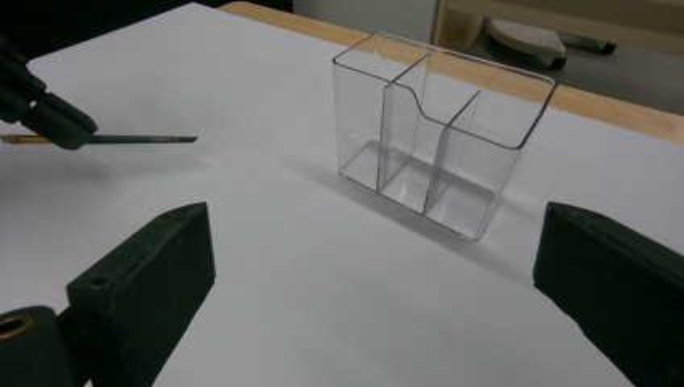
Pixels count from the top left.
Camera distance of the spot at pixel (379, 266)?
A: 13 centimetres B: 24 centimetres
B

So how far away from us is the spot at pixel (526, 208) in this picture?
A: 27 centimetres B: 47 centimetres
A

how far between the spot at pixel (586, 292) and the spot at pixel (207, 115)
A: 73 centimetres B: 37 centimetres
B

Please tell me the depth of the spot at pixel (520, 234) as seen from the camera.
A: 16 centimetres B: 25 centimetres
B

